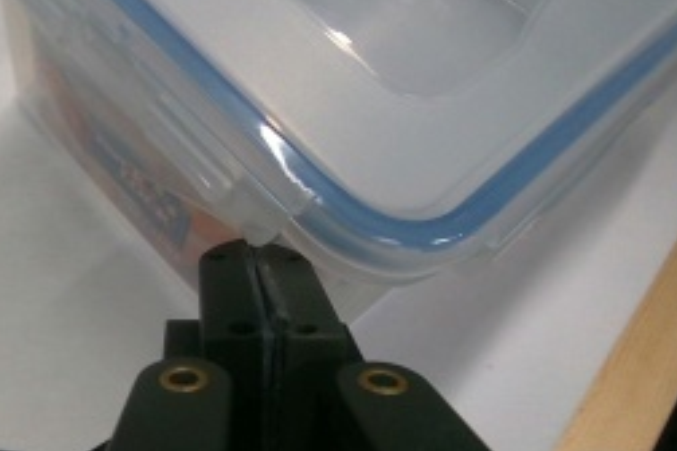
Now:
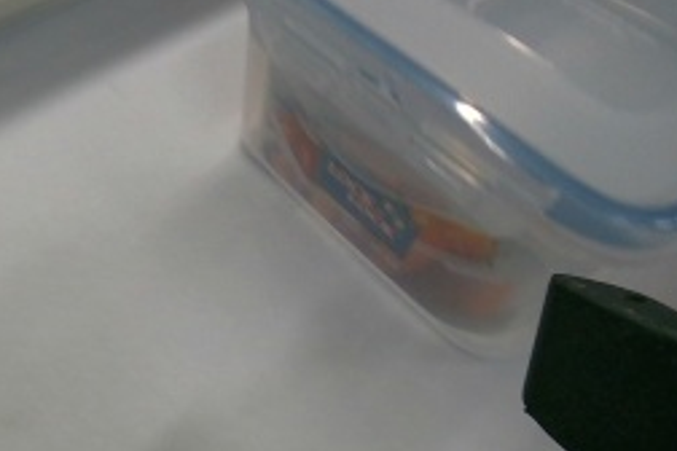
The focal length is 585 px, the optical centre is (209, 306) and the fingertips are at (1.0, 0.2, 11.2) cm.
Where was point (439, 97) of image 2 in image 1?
[182, 65]
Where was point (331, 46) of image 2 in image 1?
out of view
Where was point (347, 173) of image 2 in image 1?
[114, 146]
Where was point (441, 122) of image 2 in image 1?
[185, 95]
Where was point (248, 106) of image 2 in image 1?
[15, 55]
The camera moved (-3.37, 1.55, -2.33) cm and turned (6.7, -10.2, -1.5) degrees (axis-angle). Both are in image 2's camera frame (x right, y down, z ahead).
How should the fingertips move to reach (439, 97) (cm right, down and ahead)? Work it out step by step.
Same point in image 1: (182, 65)
Lens distortion: small
Corrected for the turn = (182, 65) rotated by (-6.7, 10.2, 1.5) degrees = (291, 141)
Shift in x = 291 − 439 = -148 px
Pixels from centre = 291 − 209 = 82 px
Depth = (focal length × move right − pixels from centre × move ahead) / shift = (585 × (-3.37) − 82 × (-2.33)) / (-148) = (-1971.45 − (-191.06)) / (-148) = -1780.39 / (-148) = 12.0 cm
Right of the camera = (x − centre x) × depth / focal length = (439 − 209) × 12.0 / 585 = 4.7 cm
Down from the camera = (y − centre y) × depth / focal length = (97 − 306) × 12.0 / 585 = -4.3 cm
From the fingertips = (right, down, depth) − fingertips = (4.7, -4.3, 12.0) − (1.0, 0.2, 11.2) = (3.7, -4.5, 0.8) cm
Is that point where the fingertips would close? no
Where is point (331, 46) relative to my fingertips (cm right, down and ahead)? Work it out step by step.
Same point in image 1: out of view, so can't triangulate
Estimated depth ≈ 13.4 cm
Right of the camera = (x − centre x) × depth / focal length = (331 − 209) × 13.4 / 585 = 2.8 cm
Down from the camera = (y − centre y) × depth / focal length = (46 − 306) × 13.4 / 585 = -6.0 cm
From the fingertips = (right, down, depth) − fingertips = (2.8, -6.0, 13.4) − (1.0, 0.2, 11.2) = (1.8, -6.2, 2.2) cm
Is that point where the fingertips would close? no
